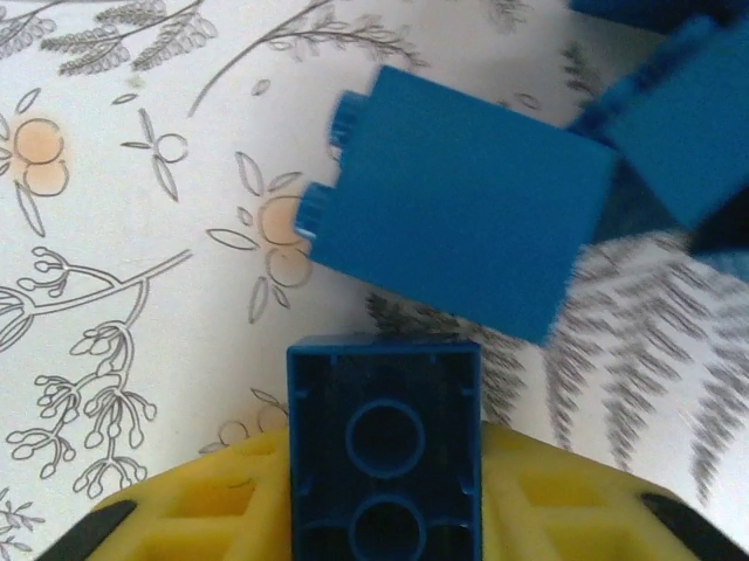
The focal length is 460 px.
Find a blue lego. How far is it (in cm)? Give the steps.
Position in the image: (386, 409)
Endpoints: (292, 449), (479, 447)
Size in the image = sqrt((479 - 292)**2 + (449 - 447)**2) = 187 px
Physical size ~ 3.0 cm
Depth = focal length * physical size / size in the image = 460 * 3.0 / 187 = 7.4 cm
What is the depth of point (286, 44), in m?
0.099
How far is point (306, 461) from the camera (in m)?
0.075
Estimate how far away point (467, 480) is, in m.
0.073
